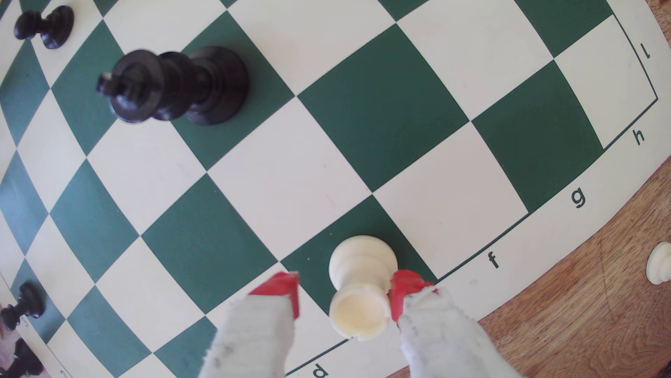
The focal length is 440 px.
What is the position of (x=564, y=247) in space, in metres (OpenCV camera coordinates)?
(0.074, 0.018, 0.132)

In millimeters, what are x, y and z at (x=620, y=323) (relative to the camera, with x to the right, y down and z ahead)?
(114, 54, 141)

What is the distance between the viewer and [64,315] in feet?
0.472

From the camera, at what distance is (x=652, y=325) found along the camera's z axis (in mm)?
142

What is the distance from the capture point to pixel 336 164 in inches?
5.01

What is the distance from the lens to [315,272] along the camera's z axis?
135 millimetres

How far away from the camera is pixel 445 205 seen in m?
0.130

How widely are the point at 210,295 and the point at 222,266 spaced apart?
0.013 metres

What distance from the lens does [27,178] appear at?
130 millimetres

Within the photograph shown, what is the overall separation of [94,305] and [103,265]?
0.022m

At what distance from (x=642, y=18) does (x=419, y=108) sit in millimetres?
101

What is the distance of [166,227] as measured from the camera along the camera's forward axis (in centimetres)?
13.3

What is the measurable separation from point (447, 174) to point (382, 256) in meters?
0.031

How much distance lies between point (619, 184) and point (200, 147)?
0.469 ft

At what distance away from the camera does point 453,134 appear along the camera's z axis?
12.4cm

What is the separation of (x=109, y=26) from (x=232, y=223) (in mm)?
86

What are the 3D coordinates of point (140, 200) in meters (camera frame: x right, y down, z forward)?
(-0.072, 0.001, 0.131)

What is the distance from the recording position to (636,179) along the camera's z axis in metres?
0.126
